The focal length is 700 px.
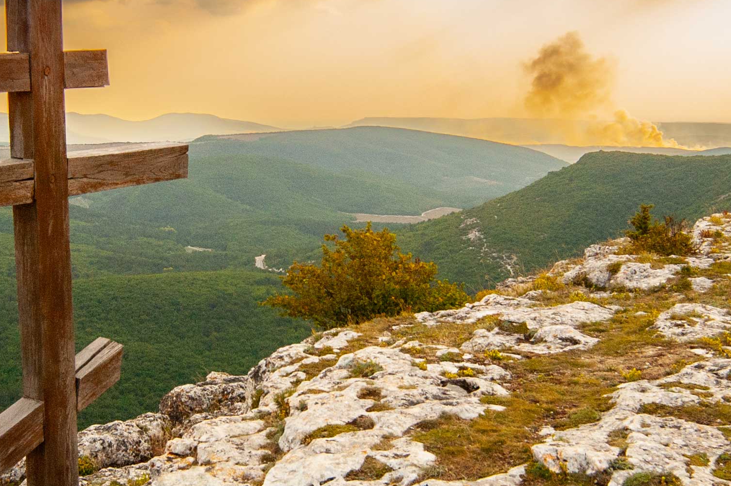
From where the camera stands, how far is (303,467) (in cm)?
708

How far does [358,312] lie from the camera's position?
19285 millimetres

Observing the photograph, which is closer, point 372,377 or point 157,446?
point 372,377

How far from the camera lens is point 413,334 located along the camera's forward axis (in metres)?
12.4

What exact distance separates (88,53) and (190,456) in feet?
17.4

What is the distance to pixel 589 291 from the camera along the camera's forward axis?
15.5m

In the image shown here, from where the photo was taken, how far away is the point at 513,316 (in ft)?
42.8

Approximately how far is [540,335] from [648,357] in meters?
1.84

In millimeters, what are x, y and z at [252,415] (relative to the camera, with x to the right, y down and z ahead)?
(-1689, 2511, 10113)

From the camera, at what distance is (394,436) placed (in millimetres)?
7961

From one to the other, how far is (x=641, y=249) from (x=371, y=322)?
25.5 feet

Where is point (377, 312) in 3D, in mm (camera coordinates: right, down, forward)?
(211, 1862, 19173)

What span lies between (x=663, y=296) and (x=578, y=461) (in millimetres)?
8140

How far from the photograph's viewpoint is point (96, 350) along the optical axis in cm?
753

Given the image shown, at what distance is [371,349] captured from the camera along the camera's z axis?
37.3 ft

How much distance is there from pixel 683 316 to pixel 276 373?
6664mm

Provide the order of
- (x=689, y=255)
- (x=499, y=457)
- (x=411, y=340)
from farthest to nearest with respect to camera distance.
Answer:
(x=689, y=255) > (x=411, y=340) > (x=499, y=457)

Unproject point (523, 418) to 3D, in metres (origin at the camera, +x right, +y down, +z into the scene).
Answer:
(1.76, 2.02, 8.50)

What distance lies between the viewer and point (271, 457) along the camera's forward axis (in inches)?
325

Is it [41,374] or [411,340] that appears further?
[411,340]

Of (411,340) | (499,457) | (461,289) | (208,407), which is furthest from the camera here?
(461,289)

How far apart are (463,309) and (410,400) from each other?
5422 mm

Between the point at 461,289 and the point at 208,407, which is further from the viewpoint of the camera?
the point at 461,289
